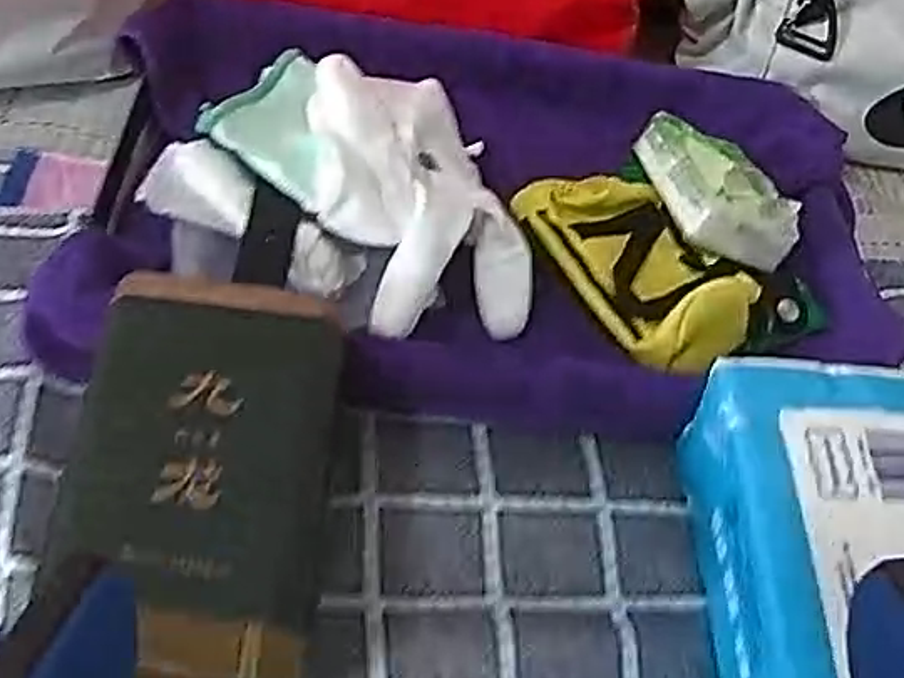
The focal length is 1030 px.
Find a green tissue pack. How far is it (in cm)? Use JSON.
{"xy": [712, 176], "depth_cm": 43.9}
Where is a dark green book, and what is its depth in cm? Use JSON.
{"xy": [210, 472], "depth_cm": 28.6}
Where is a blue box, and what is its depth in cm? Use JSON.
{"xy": [821, 556], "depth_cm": 31.4}
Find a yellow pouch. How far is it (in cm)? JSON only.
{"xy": [620, 277], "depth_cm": 43.2}
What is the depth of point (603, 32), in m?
0.53
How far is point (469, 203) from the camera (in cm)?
40.9
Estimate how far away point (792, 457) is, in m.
0.34
